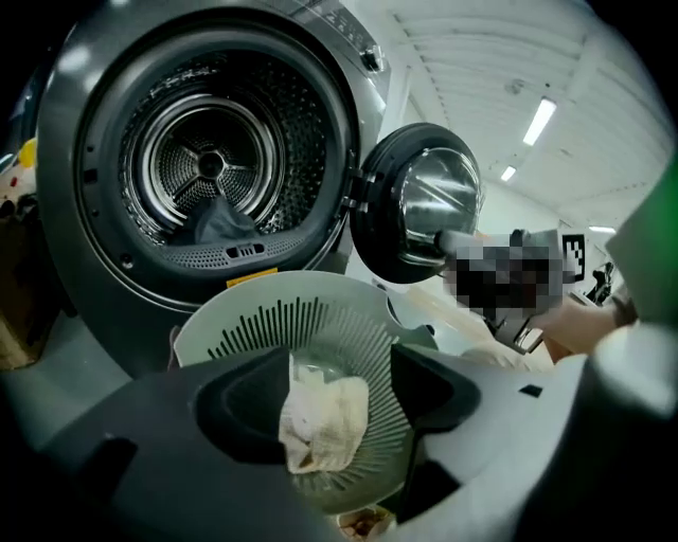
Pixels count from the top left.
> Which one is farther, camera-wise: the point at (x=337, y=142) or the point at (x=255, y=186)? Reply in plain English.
Probably the point at (x=255, y=186).
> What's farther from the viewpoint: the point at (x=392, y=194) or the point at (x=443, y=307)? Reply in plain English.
That would be the point at (x=443, y=307).
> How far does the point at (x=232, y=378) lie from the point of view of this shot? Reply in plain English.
Approximately 4.5cm.
